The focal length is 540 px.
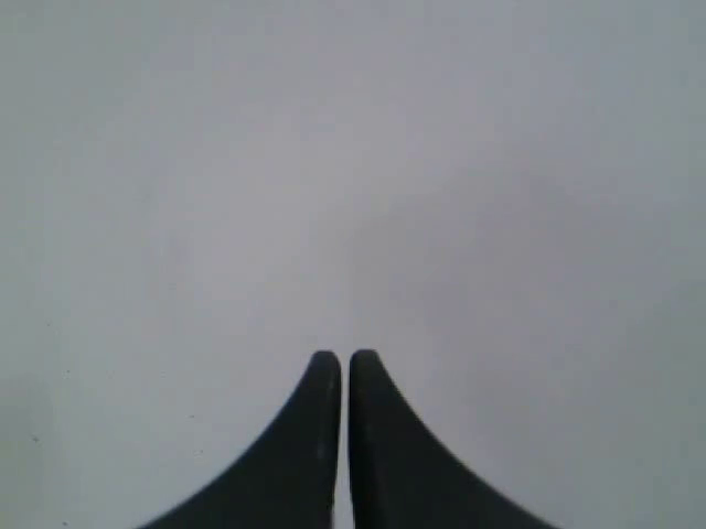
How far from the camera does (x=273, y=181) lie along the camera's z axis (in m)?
0.755

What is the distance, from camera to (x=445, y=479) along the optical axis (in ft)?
0.231

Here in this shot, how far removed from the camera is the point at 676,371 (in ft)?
1.879

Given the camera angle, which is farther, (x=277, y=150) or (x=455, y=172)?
(x=277, y=150)

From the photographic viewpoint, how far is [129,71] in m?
0.823

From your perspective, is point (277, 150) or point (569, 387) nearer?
point (569, 387)

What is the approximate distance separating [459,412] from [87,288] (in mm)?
565

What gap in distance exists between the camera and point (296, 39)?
0.749 meters

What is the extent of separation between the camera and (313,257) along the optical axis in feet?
2.394

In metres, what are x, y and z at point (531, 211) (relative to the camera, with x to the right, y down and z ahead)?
(0.208, -0.036, 0.631)

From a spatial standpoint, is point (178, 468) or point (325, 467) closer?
point (325, 467)

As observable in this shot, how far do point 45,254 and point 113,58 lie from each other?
1.031ft

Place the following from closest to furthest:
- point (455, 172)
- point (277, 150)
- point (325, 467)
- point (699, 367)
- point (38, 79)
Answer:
point (325, 467), point (699, 367), point (455, 172), point (277, 150), point (38, 79)

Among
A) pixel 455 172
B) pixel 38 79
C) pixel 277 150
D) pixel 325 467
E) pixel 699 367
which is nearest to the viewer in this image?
pixel 325 467

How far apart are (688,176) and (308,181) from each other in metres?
0.443

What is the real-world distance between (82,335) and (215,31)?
48.8cm

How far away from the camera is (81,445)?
79.8cm

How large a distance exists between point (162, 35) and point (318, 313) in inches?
18.59

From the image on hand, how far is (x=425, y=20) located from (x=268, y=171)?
0.284 m

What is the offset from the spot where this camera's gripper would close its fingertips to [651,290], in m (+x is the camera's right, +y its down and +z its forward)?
(0.315, 0.019, 0.456)

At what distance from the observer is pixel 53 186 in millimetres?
844

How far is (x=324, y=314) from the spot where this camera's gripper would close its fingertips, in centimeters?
60.3

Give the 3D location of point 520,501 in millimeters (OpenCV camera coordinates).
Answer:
(189, 291, 614)

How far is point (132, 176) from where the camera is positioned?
2.664ft

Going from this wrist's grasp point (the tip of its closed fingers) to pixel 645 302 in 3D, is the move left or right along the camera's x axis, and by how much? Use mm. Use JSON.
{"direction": "right", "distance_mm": 311}

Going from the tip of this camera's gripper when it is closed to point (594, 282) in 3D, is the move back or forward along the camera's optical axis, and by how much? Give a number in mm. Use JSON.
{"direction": "forward", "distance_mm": 477}

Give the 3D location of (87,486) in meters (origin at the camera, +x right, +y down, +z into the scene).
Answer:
(-0.378, 0.351, 0.787)
